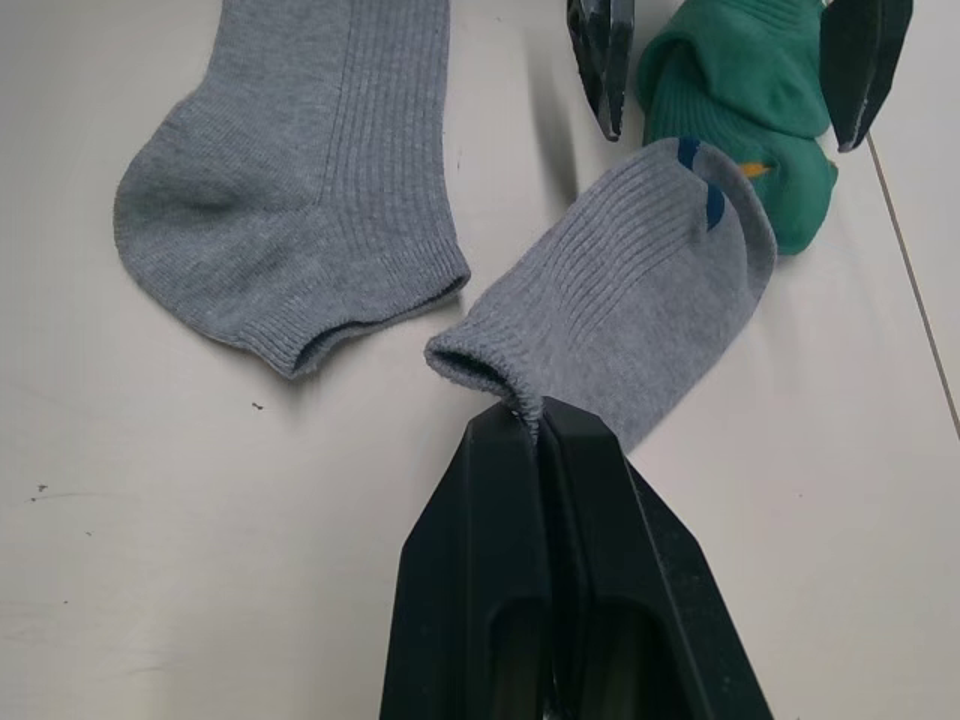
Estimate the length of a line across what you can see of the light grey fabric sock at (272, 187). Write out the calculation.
Physical size ≈ 9.3 cm
Endpoints: (116, 199), (442, 174)
Apparent size = √((442 − 116)² + (199 − 174)²) = 327 px
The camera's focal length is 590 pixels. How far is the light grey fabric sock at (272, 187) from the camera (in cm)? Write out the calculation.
Distance = focal length × physical size / apparent size = 590 × 9.3 / 327 = 16.8 cm
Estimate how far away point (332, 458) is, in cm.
15.9
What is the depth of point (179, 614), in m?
0.137
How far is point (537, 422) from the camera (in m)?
0.083
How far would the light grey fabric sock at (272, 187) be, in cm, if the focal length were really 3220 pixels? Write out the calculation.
Distance = focal length × physical size / apparent size = 3220 × 9.3 / 327 = 91.6 cm
